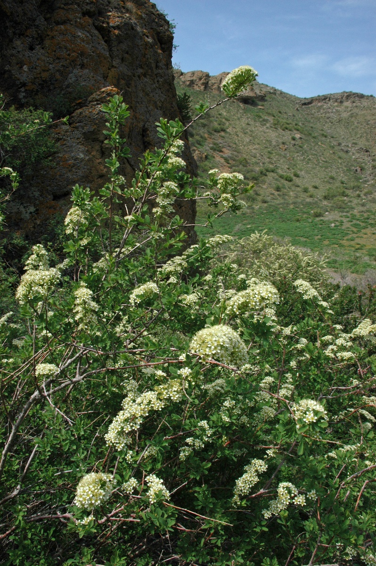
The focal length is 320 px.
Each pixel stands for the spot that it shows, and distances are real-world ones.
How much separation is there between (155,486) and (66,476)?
795mm

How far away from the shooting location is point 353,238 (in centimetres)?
1906

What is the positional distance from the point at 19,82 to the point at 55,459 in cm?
713

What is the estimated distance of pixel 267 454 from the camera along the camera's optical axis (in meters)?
2.29

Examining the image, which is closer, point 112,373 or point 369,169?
point 112,373

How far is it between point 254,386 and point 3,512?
1770 mm

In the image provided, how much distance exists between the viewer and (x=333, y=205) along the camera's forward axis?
28391 millimetres

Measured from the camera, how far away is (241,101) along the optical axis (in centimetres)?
4425

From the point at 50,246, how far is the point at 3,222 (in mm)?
2041

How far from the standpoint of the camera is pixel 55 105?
662 cm

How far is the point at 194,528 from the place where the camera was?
2.16 meters

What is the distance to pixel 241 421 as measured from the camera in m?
2.30

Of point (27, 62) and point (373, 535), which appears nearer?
point (373, 535)

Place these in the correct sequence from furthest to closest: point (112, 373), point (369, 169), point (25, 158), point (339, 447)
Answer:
point (369, 169) → point (25, 158) → point (339, 447) → point (112, 373)

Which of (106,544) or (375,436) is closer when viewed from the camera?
(106,544)

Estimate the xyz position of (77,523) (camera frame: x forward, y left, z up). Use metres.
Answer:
(1.59, 0.55, -1.19)

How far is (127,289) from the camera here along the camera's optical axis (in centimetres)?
320

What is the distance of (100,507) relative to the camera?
1.64 metres

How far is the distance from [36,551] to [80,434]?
622mm

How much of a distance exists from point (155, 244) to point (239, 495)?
1877mm

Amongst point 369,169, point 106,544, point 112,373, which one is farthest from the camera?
point 369,169

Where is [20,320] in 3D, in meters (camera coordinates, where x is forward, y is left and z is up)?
(3.66, 1.91, -0.42)

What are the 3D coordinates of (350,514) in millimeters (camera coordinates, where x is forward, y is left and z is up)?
(1887, -953, -1356)
